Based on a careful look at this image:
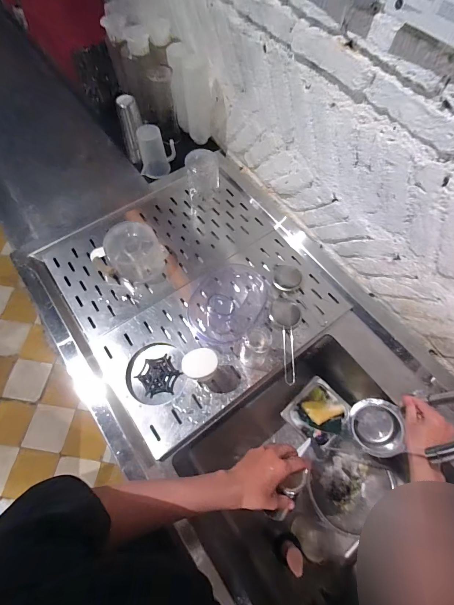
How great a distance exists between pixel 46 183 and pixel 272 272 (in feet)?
2.548

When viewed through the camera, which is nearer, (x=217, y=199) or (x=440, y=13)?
(x=440, y=13)

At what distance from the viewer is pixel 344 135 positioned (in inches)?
24.34

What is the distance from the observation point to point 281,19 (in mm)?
588

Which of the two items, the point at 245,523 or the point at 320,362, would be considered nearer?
the point at 245,523

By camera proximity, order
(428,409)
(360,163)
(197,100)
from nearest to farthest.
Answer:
(428,409) → (360,163) → (197,100)

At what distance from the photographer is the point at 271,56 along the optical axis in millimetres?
653

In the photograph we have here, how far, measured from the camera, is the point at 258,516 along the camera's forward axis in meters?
0.797

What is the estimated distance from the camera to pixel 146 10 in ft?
3.038

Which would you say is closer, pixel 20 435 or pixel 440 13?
pixel 440 13

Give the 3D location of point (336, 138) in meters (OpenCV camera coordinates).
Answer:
(0.248, -0.370, 0.638)

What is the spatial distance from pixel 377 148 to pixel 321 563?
3.174ft

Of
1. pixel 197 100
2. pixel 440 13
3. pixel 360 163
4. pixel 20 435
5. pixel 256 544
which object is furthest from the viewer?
pixel 20 435

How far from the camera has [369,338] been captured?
2.394ft

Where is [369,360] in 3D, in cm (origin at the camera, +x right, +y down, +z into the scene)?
(35.9, 14.6, 71.4)

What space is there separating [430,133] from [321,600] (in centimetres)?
99.3

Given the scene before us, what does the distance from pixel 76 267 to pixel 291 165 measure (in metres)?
0.665

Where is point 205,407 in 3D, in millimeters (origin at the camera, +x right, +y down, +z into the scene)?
(-49, 237, 641)

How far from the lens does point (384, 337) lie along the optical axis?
0.722m

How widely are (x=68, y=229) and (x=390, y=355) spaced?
100.5 centimetres

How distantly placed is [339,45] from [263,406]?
3.000 feet

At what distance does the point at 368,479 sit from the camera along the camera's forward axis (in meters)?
0.819

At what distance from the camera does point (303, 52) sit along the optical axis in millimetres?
588
